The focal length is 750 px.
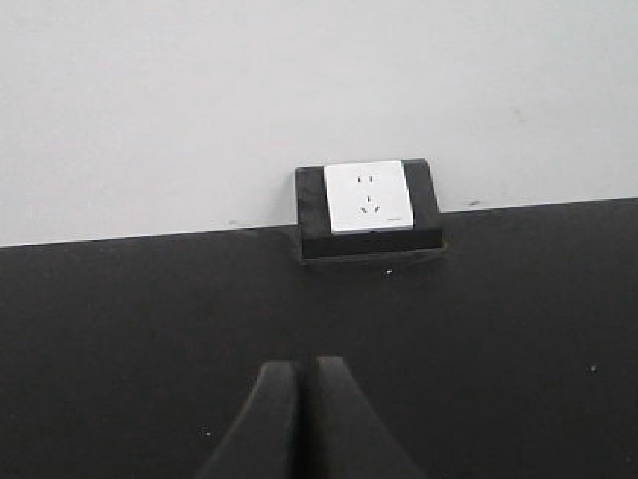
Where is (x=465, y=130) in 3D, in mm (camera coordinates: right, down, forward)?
(158, -119, 810)

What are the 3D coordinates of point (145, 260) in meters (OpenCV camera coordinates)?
(-0.181, 0.022, 0.773)

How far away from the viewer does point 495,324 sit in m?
0.635

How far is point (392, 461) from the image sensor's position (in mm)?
86

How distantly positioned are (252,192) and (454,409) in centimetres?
37.2

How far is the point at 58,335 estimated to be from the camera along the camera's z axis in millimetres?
654

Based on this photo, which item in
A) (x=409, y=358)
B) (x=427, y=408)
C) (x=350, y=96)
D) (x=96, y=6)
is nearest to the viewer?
(x=427, y=408)

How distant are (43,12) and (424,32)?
1.238 feet

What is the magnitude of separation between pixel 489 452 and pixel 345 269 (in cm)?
27.4

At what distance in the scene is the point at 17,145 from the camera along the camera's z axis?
0.775 metres

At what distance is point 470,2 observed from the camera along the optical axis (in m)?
0.748

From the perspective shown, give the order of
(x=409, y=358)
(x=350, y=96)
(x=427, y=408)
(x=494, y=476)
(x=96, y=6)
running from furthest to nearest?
(x=350, y=96) → (x=96, y=6) → (x=409, y=358) → (x=427, y=408) → (x=494, y=476)

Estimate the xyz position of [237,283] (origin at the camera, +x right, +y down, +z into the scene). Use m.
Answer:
(-0.079, 0.043, 0.720)

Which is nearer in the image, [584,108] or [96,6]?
[96,6]

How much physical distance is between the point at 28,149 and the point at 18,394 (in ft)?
0.990

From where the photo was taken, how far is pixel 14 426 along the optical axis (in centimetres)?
54.5

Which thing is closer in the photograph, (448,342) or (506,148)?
(448,342)

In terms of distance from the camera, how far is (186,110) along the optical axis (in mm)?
775

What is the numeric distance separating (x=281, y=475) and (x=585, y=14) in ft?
2.551

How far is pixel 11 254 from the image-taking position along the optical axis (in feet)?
2.635

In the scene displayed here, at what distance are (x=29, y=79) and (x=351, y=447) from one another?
0.744 meters

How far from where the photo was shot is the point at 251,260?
0.761m

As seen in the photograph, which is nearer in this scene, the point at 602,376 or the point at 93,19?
the point at 602,376
